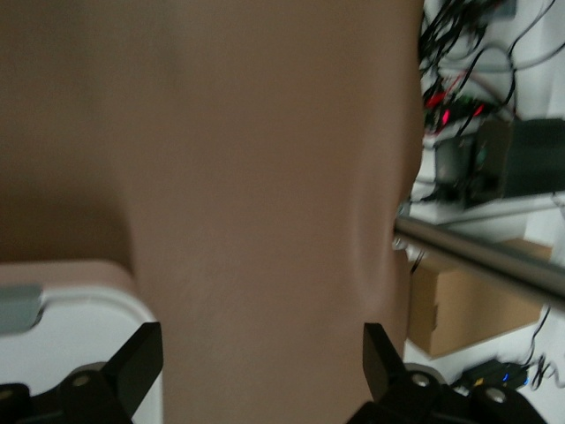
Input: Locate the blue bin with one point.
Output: blue bin not visible
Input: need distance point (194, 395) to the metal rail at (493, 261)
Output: 0.446 m
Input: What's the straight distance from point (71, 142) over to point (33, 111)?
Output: 0.044 m
